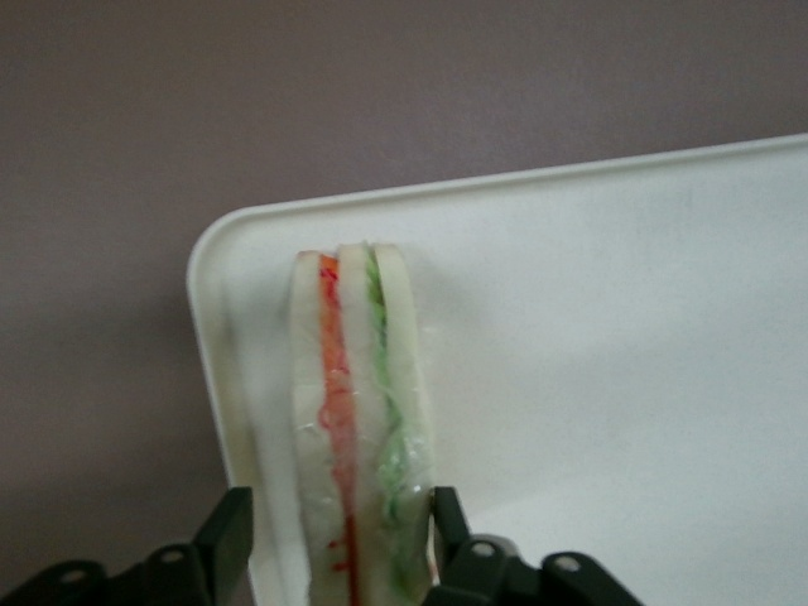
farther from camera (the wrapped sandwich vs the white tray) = The white tray.
